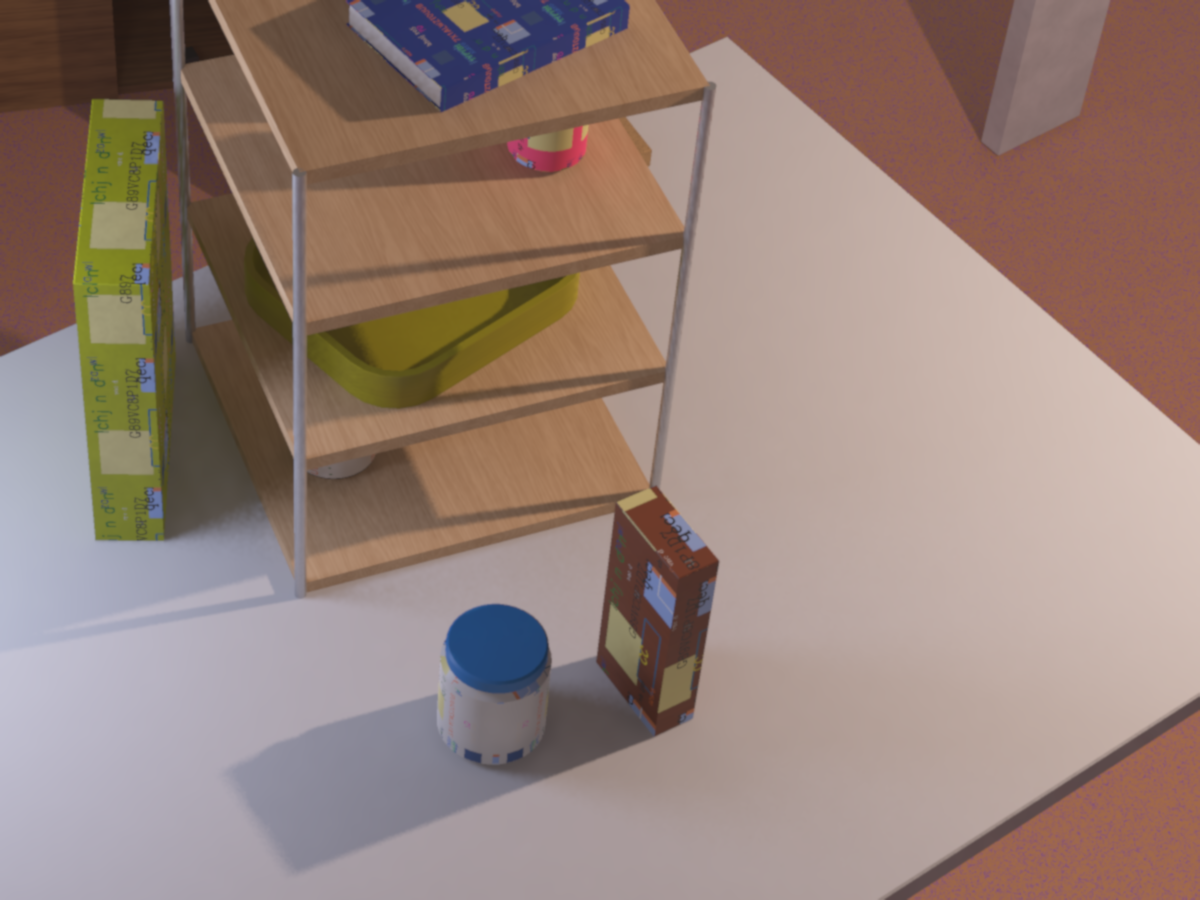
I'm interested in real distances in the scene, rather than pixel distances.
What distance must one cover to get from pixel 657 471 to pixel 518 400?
0.577ft

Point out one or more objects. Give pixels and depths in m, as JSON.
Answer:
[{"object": "book", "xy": [479, 39], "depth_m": 2.037}]

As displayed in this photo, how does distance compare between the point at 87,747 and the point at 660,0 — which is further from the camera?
the point at 660,0

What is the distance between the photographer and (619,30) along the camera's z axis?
2.09m

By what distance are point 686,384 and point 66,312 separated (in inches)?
58.52

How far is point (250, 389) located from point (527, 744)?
0.45m

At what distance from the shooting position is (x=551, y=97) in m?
2.03

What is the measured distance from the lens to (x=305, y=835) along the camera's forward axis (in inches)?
84.34

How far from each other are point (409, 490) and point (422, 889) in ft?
1.29

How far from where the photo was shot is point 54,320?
12.261ft

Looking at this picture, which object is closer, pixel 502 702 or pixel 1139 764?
pixel 502 702

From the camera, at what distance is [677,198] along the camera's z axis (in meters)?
2.67

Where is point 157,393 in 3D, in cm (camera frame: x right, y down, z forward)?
(-35.2, -4.5, 222.2)

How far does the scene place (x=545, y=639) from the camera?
2.15 meters

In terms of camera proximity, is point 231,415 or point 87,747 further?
point 231,415

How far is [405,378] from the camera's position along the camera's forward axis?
7.226 feet

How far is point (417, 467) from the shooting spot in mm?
2389

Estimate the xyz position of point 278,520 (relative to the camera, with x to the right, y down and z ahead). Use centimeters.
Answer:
(-26.9, 5.9, 233.7)
